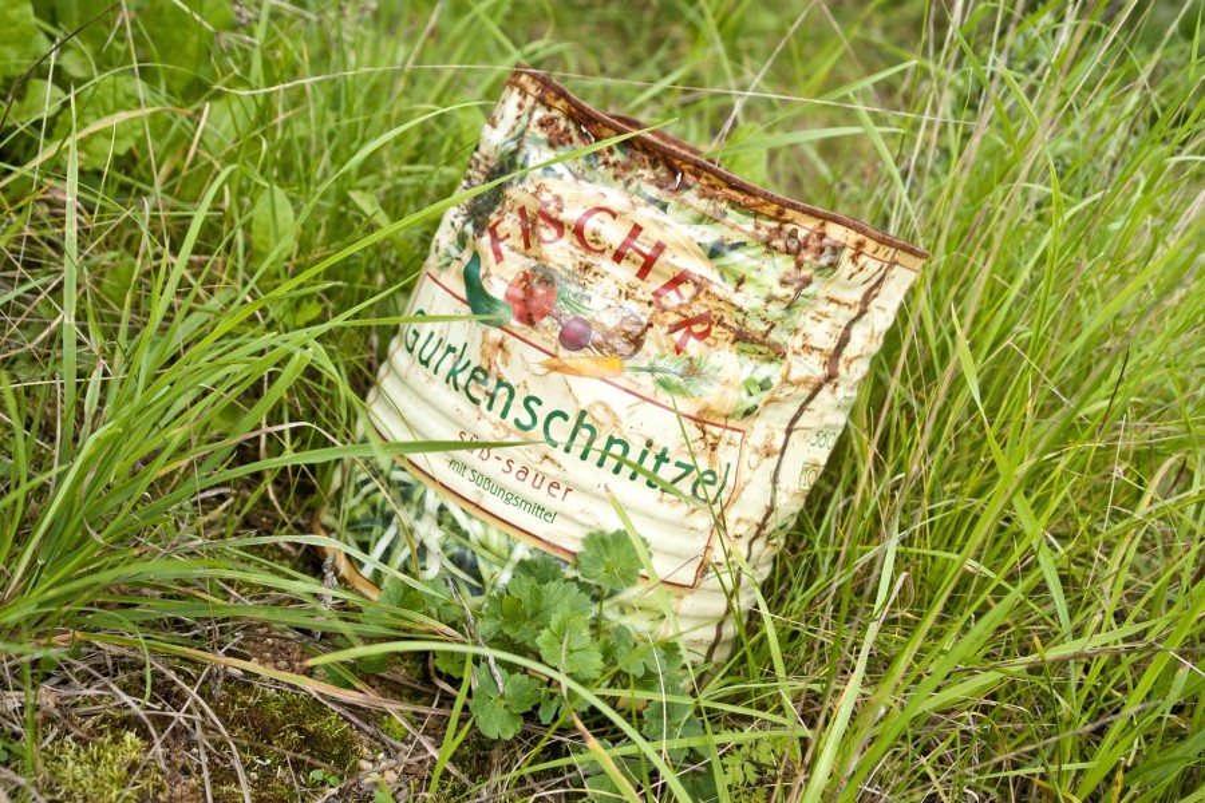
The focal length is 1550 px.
Estimate how far from the lens the discarded can in grass @ [617, 366] is.
1: 17.7 inches
2: 27.1 inches
1
I'm about to grab the discarded can in grass @ [617, 366]. How wide is it?
1: 5.8 inches
2: 3.2 inches
1
Tell me how wide the paper label on can @ [576, 379] is.
1: 9.9 inches
2: 4.7 inches
3: 20.8 inches
2
